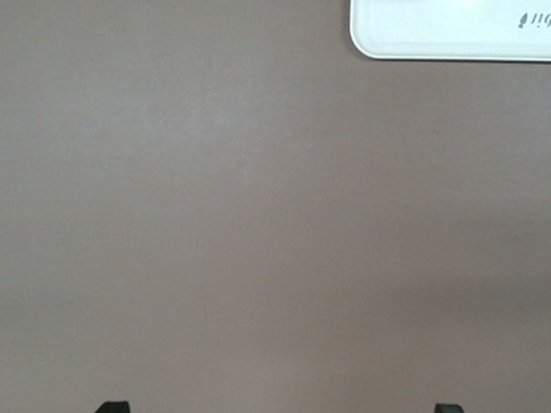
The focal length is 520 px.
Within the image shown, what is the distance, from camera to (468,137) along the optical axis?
0.59 m

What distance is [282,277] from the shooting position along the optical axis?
24.91 inches

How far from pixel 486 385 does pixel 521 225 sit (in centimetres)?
20.7

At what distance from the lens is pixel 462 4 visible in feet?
1.89

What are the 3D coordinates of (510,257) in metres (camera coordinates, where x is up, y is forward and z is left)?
(-0.061, 0.597, -0.284)

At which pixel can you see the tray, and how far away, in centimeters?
[416,9], 58.3 centimeters

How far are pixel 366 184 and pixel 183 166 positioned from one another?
0.22 meters

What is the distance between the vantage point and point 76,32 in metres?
0.63

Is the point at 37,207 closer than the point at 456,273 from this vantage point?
No

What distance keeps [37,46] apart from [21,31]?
0.084 feet

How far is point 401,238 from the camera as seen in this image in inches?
24.04

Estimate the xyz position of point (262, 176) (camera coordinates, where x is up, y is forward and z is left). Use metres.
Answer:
(0.035, 0.624, 0.014)

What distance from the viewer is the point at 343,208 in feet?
2.02

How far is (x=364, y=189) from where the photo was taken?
2.004 feet

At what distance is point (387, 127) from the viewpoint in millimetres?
601

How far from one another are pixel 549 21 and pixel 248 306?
1.583 feet

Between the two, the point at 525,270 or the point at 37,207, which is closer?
the point at 525,270
